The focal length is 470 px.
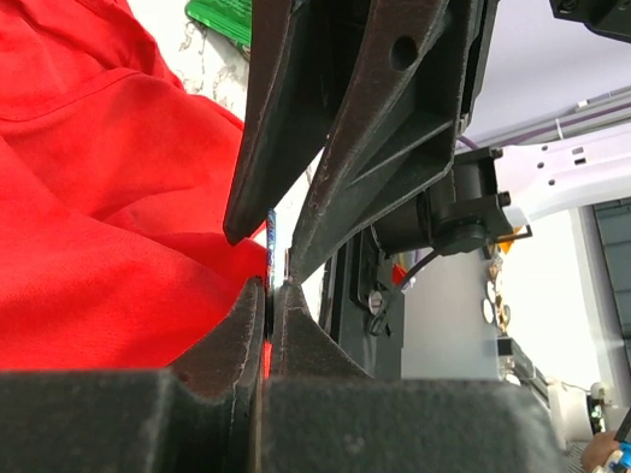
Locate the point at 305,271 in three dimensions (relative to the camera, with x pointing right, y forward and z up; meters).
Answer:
(-0.004, 0.160, -0.012)

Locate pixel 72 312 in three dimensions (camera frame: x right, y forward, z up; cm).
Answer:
(-9.5, 18.1, -3.0)

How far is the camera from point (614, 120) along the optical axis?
71.5 centimetres

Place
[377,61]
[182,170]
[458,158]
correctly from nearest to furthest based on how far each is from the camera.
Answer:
[377,61] < [182,170] < [458,158]

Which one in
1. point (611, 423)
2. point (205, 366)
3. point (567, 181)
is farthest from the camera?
point (611, 423)

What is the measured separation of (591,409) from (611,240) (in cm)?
154.6

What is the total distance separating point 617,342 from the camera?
2.12 metres

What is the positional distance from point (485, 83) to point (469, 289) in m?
0.33

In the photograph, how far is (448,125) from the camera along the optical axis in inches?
6.73

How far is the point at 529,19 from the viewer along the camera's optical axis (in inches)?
24.40

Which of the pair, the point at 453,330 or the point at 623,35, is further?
the point at 453,330

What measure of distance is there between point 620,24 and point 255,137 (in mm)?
169

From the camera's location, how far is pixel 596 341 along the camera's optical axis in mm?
2138

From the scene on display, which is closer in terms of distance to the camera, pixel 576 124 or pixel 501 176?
pixel 501 176

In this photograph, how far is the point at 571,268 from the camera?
2.15 meters

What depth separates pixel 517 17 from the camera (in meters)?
0.62

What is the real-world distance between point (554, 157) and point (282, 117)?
1.105ft

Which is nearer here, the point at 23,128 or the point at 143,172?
the point at 23,128

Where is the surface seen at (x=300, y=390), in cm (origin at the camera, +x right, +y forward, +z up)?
(-0.1, 3.3, -1.1)

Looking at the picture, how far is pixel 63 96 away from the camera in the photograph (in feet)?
0.79

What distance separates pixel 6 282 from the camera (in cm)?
17.2

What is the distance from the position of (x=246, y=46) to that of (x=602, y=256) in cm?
237.9

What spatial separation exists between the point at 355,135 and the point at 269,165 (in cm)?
3.9
